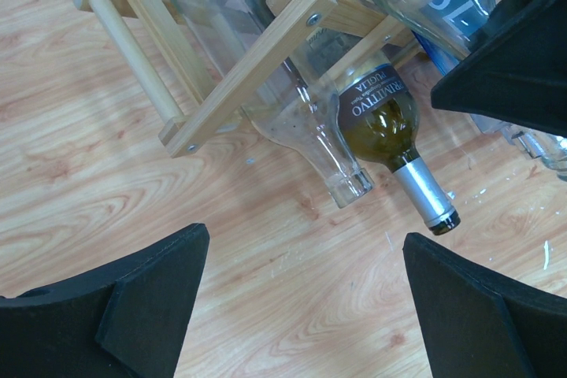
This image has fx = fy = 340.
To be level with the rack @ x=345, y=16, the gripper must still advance 11 centimetres.
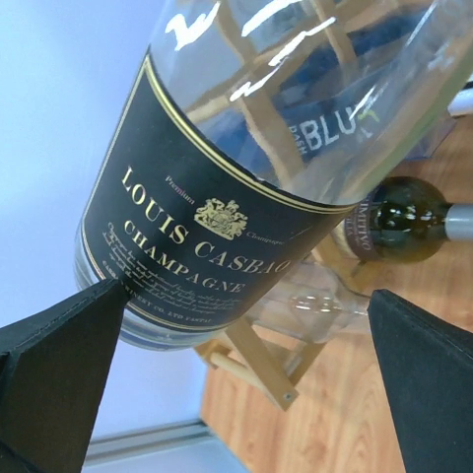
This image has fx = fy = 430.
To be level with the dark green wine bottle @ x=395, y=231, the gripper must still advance 14 centimetres.
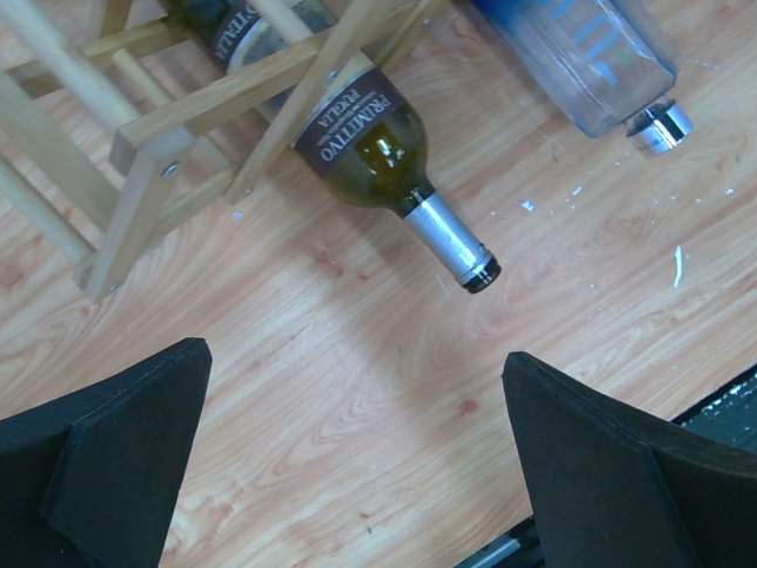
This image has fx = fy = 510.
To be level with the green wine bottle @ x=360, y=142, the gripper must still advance 17 centimetres.
